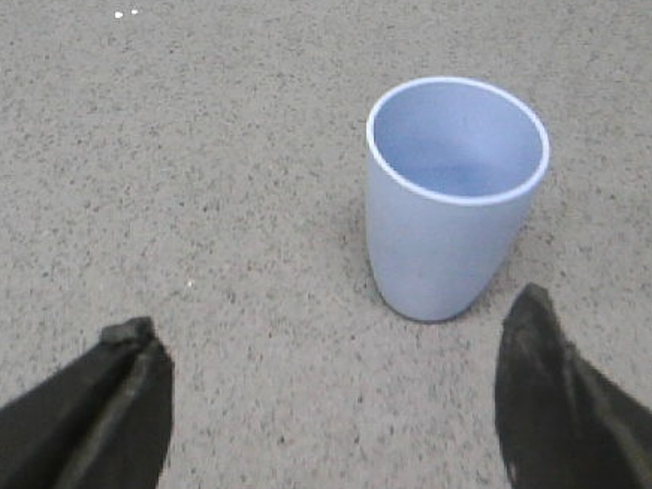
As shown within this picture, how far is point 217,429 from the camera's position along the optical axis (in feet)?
1.102

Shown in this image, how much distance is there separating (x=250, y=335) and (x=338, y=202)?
10.1 centimetres

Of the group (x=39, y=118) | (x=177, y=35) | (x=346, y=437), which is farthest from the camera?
(x=177, y=35)

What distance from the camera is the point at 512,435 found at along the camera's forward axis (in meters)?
0.110

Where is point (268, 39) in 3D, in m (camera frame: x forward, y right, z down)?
(0.525, -0.042, -0.148)

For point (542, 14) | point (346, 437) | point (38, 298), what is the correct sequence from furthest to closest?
1. point (542, 14)
2. point (38, 298)
3. point (346, 437)

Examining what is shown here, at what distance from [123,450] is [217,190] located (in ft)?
1.115

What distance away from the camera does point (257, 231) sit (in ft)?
1.347

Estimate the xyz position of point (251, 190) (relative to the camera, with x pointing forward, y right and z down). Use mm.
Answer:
(429, -43, -32)

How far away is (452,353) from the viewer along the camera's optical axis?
1.194 feet

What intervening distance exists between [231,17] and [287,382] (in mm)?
305

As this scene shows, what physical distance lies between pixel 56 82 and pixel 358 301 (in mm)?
258

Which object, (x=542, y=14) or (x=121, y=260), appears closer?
(x=121, y=260)

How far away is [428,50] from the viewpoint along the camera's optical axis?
52.4 cm

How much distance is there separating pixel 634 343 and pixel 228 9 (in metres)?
0.368

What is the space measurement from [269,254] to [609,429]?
322 mm

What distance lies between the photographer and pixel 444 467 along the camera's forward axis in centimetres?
32.8

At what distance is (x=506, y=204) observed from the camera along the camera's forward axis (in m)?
0.290

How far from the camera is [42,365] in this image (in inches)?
13.93

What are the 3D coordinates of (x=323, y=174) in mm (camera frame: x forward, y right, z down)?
(440, -1, -42)

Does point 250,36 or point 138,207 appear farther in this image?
point 250,36

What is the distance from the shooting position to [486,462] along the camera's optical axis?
33.0cm

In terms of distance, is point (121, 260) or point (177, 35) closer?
point (121, 260)
